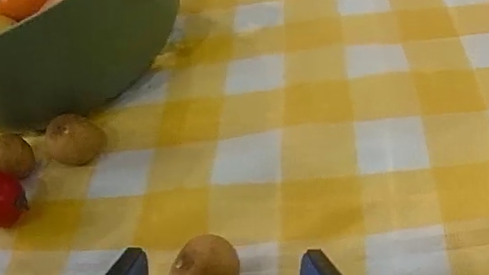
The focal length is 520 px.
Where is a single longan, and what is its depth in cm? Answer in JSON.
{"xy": [205, 267], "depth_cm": 17.3}
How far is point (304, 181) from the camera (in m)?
0.21
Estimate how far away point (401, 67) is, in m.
0.24
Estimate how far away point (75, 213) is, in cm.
22.9
